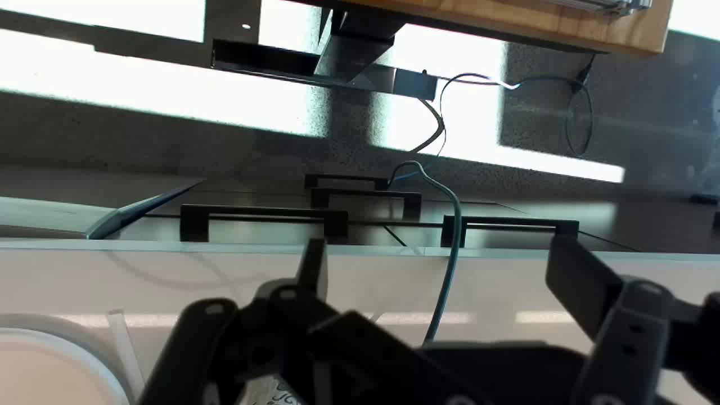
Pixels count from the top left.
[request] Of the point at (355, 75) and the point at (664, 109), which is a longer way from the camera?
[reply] point at (664, 109)
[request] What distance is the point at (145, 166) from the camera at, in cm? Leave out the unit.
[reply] 118.8
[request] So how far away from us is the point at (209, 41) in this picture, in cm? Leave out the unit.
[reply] 116.1
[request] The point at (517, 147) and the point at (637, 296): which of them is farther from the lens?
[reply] point at (517, 147)
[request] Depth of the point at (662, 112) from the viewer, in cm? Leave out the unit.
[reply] 145.4
